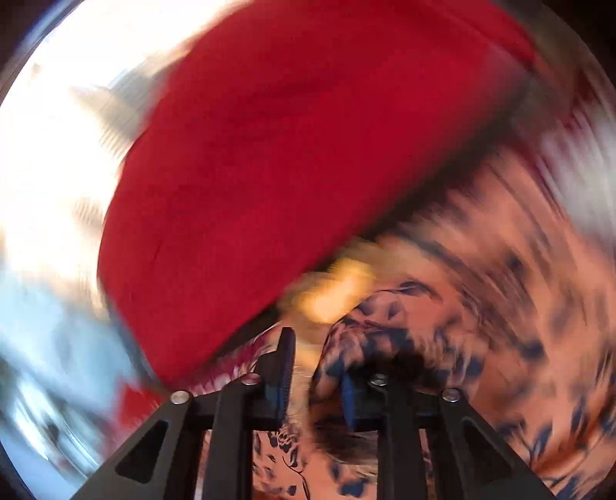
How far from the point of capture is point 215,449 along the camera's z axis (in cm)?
4.3

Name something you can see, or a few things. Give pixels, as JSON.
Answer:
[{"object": "garment", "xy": [370, 335]}, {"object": "cushion", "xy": [308, 154]}]

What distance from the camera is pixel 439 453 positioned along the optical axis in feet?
0.15
